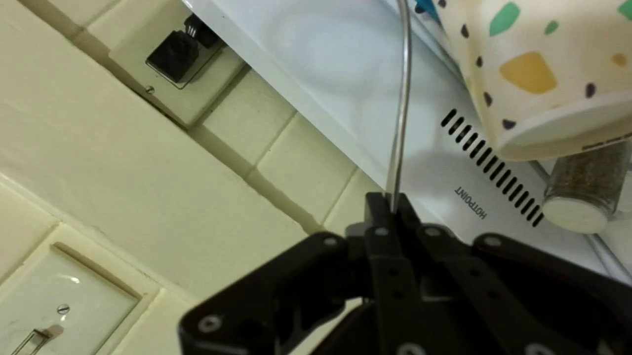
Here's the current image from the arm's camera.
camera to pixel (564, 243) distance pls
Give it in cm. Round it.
Estimated at 37 cm.
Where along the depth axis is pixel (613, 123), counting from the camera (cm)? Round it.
I'd estimate 14 cm.
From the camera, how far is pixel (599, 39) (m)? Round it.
Somewhere near 0.12 m.
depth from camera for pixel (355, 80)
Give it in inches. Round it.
Maybe 11 in.
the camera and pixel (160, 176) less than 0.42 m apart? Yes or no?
yes
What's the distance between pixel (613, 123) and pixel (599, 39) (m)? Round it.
0.04 m or so.
